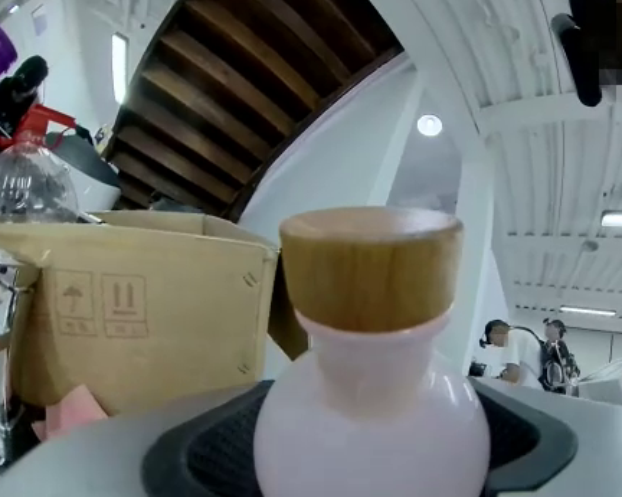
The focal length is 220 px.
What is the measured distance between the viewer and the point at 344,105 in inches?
67.10

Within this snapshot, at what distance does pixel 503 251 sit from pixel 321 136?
9.298ft

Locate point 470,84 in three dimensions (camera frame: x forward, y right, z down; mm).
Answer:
(1050, 978, -1171)

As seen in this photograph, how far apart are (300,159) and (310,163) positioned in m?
0.297

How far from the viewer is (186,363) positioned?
0.241 metres

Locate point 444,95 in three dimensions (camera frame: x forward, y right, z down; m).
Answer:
(1.162, 0.830, -1.088)

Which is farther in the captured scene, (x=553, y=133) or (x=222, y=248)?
(x=553, y=133)

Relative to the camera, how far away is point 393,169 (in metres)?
0.886

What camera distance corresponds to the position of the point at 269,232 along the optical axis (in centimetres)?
142.5

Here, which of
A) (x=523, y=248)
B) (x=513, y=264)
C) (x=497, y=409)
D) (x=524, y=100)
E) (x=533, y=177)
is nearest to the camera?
(x=497, y=409)

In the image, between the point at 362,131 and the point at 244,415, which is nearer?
the point at 244,415

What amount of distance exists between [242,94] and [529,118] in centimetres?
205.9

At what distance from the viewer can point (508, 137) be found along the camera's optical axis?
128.7cm

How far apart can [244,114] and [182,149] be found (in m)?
0.638

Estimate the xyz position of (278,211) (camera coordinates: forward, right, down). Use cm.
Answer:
(149.6, -21.9, -25.0)

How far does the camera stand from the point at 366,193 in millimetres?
821

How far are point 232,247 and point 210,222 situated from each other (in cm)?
47.7

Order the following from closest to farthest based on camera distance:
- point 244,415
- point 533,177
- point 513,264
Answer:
point 244,415
point 533,177
point 513,264

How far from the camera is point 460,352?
36.59 inches

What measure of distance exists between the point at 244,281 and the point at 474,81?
6.422 feet

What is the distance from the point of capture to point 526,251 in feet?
7.480

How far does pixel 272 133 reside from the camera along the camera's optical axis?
1.721 meters

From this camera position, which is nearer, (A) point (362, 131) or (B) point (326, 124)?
(A) point (362, 131)
